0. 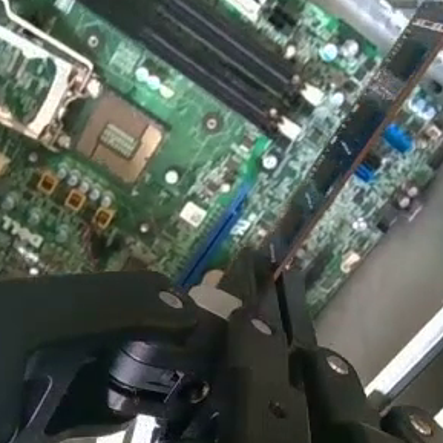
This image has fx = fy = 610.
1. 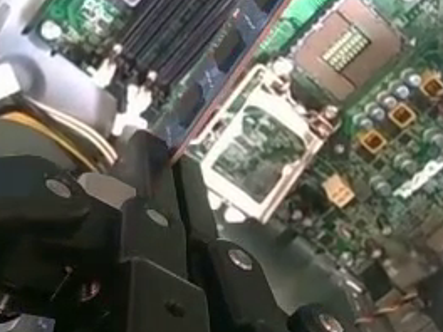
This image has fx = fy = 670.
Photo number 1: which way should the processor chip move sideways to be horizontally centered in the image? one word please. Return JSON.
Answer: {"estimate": "left"}
